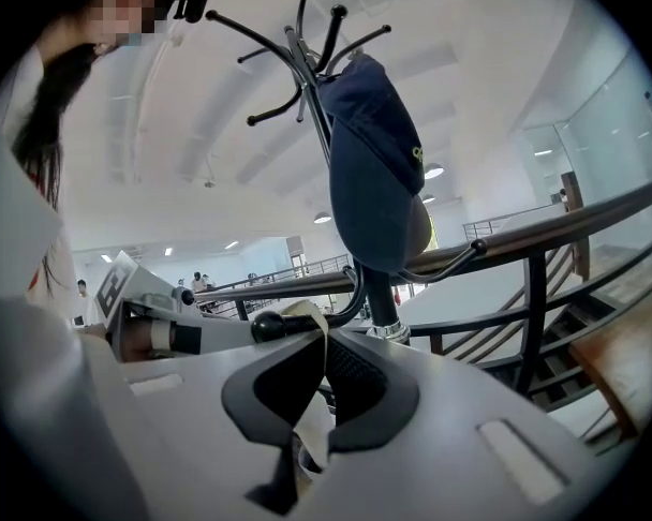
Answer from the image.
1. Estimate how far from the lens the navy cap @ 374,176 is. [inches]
~4.3 inches
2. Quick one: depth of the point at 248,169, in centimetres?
~333.3 centimetres
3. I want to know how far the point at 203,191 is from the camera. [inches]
~128.1 inches
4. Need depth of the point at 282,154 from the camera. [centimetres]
~323.5 centimetres
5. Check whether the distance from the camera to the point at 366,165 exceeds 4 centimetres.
yes
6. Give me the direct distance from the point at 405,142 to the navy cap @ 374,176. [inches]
~1.5 inches
